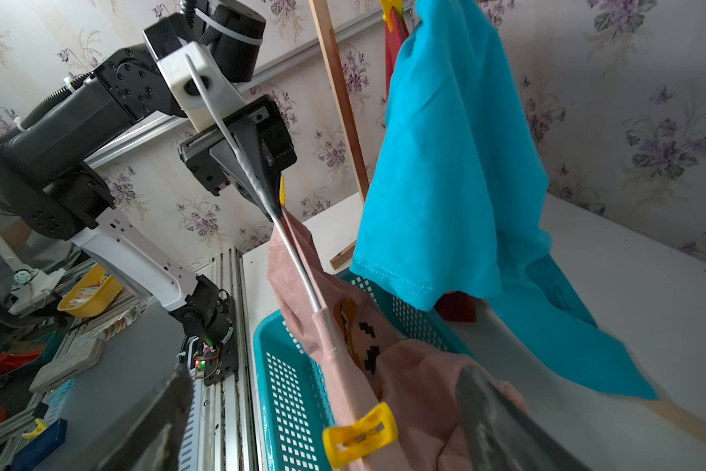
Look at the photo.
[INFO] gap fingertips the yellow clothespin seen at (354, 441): 5 centimetres
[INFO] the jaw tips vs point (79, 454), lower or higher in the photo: higher
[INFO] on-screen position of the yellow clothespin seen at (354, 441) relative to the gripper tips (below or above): below
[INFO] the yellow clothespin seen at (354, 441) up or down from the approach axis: down
